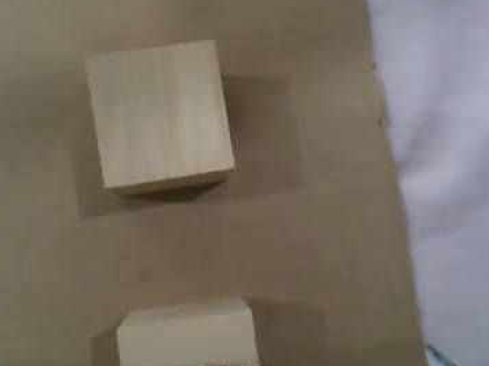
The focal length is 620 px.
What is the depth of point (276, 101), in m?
0.343
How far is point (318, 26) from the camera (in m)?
0.347
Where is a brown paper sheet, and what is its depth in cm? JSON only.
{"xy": [11, 257], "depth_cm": 33.1}
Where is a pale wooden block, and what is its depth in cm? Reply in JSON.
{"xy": [197, 335], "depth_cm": 27.4}
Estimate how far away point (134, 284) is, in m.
0.333
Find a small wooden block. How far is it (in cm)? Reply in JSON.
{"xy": [154, 85], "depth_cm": 28.0}
